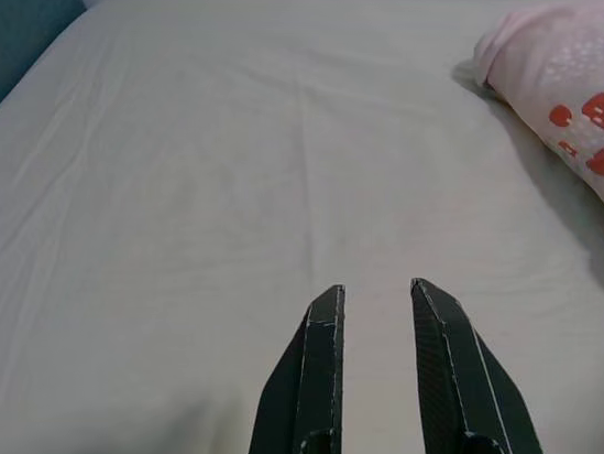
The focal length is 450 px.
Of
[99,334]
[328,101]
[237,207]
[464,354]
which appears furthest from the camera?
[328,101]

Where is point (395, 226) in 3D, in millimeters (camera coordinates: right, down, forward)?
(86, 0, 410)

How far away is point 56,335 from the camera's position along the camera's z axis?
0.333 meters

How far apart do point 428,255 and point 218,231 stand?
7.32 inches

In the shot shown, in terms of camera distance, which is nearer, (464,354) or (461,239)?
(464,354)

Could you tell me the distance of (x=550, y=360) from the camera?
0.315m

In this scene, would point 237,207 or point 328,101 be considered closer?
point 237,207

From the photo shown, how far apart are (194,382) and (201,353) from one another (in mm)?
23

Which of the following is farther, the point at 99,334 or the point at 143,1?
the point at 143,1

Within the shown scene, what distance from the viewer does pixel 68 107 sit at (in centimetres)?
54.5

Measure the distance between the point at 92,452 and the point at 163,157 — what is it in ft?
0.960

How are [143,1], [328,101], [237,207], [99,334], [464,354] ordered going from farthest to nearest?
[143,1] > [328,101] > [237,207] > [99,334] > [464,354]

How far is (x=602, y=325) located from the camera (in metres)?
0.333

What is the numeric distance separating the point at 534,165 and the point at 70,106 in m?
0.529

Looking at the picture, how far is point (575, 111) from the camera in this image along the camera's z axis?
0.410 meters

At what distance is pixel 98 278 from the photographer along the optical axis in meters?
0.369

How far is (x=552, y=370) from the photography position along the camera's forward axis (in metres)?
0.310

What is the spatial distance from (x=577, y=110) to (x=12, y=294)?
51.1cm

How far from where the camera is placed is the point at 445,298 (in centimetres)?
9.6

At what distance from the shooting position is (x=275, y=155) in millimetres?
481

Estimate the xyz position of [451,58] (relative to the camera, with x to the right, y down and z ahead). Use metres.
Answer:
(0.208, -0.233, 0.620)

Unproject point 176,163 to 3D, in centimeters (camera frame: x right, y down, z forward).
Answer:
(-12.9, -6.5, 47.2)

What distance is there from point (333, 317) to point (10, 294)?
0.355m
